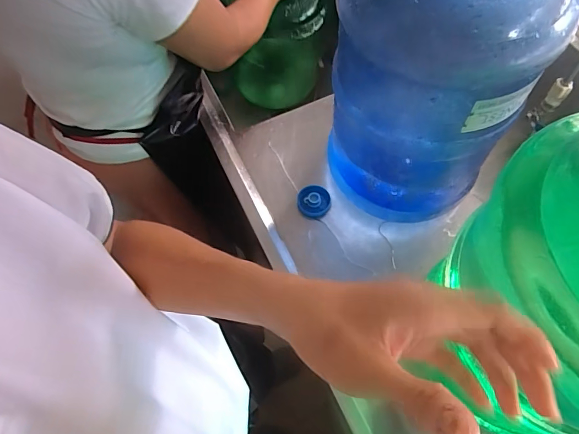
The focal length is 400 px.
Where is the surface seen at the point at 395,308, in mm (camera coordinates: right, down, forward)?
(57, 49, 215)

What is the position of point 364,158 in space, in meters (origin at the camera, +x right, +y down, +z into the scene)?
(0.103, -0.081, 0.545)

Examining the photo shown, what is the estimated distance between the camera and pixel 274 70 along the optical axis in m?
1.139

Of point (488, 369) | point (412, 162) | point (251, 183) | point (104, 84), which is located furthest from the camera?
point (251, 183)

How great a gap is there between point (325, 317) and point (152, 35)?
1.613 ft

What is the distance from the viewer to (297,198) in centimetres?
70.1

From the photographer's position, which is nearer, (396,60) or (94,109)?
(396,60)

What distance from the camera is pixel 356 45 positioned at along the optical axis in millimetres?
414

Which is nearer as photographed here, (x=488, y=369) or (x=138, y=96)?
(x=488, y=369)

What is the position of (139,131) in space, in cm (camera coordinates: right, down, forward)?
(-26.1, -14.9, 71.4)

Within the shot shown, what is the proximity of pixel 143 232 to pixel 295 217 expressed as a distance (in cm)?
35.2

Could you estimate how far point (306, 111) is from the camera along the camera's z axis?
0.776m

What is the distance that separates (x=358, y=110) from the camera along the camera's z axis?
0.490 m

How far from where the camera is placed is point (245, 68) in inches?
45.19

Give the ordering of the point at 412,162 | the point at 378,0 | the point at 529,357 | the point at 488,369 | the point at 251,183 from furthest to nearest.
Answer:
the point at 251,183
the point at 412,162
the point at 378,0
the point at 488,369
the point at 529,357

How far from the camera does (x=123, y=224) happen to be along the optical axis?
0.396m

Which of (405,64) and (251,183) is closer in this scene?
(405,64)

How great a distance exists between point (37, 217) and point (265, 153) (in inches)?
19.58

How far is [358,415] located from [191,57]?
0.608 meters

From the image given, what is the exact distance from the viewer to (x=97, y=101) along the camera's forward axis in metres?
0.653

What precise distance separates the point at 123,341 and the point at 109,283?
51 millimetres

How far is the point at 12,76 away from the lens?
61.9 centimetres

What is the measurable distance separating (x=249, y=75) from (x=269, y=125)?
0.461 meters
